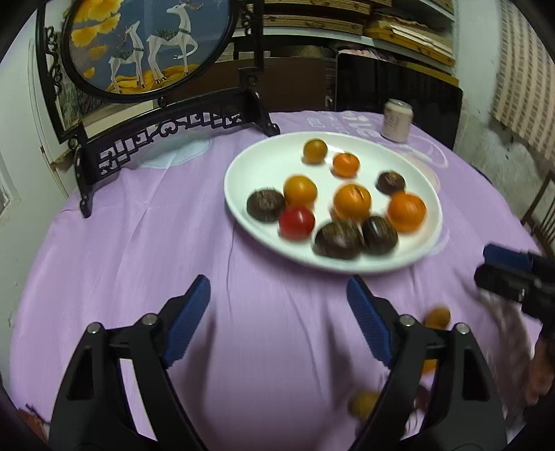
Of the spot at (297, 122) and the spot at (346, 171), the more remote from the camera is the spot at (297, 122).
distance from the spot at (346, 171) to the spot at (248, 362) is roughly 24.1 centimeters
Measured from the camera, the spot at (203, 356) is 12.5 centimeters away.
